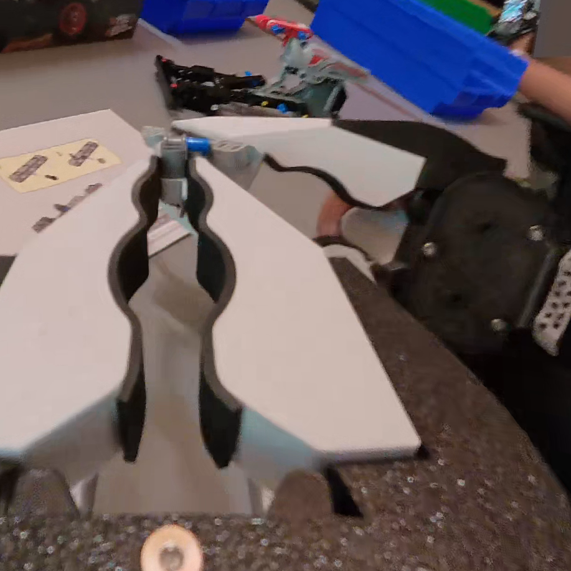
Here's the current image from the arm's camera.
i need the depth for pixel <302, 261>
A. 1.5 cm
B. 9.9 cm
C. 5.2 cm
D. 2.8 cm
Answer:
B. 9.9 cm
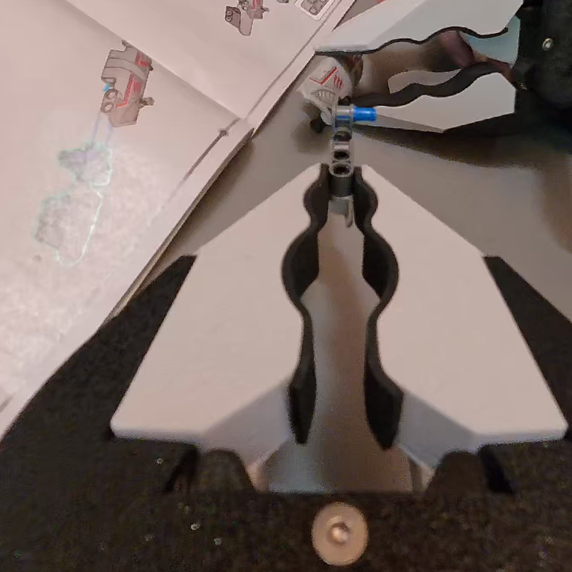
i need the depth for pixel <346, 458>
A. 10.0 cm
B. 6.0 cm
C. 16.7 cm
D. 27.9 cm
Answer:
C. 16.7 cm
